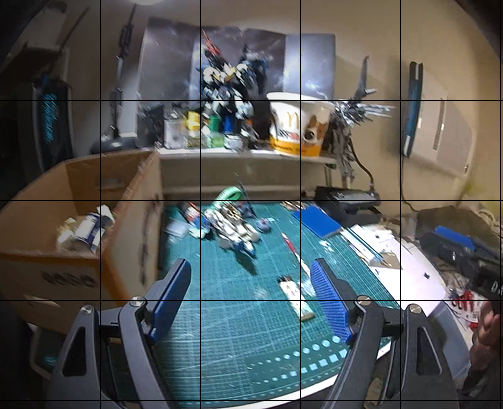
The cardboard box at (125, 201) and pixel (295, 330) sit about 0.253 m from each other.
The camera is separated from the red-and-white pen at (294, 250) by 0.363 m.
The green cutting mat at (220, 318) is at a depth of 0.228 m.
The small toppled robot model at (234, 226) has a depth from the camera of 0.348 m.
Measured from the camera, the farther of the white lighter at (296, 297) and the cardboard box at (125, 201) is the white lighter.
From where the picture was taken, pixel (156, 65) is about 0.350 m away.
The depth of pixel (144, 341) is 0.050 m.
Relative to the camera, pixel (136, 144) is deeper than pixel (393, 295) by 0.144 m.
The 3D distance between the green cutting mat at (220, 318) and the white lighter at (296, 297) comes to 0.110 m.
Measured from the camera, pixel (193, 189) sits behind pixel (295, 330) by 0.300 m.
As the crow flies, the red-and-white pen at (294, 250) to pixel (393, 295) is 0.219 m.
